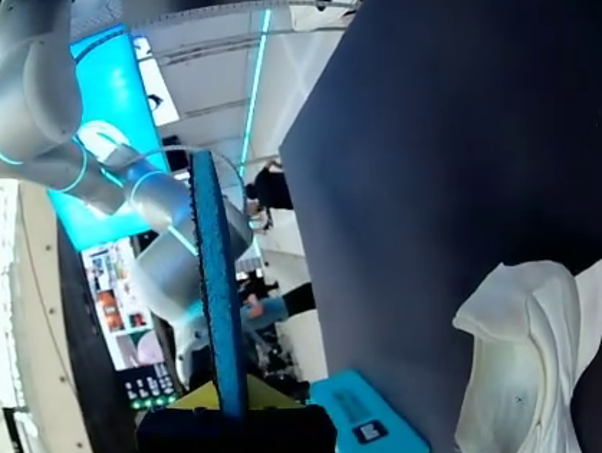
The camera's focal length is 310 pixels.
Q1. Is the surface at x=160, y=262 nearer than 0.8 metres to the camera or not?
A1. yes

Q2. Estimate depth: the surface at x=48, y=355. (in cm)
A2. It's 374.2 centimetres away.

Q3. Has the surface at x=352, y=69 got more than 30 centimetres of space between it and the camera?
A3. yes

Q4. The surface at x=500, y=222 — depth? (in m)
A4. Estimated at 0.235 metres.

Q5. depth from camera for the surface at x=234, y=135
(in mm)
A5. Somewhere near 5116 millimetres.

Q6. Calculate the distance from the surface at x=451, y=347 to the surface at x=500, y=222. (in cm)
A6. 17.7 centimetres or so.

